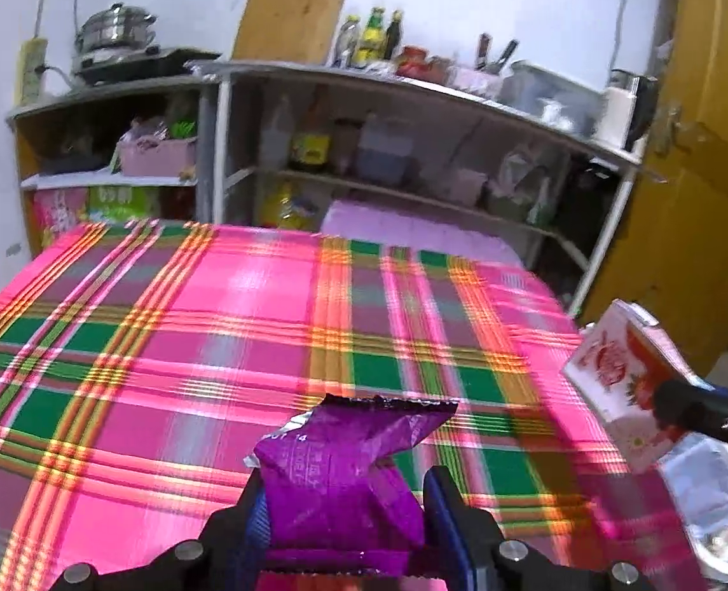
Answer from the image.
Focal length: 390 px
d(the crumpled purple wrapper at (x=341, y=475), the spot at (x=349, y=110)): 120.9 centimetres
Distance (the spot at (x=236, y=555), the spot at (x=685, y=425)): 17.6 centimetres
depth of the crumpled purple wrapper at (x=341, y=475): 9.3 centimetres
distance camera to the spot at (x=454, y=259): 44.3 centimetres
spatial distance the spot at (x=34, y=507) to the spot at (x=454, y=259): 44.3 centimetres
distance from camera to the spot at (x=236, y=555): 6.6 centimetres
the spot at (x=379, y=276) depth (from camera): 37.9 centimetres
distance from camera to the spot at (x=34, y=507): 12.0 centimetres
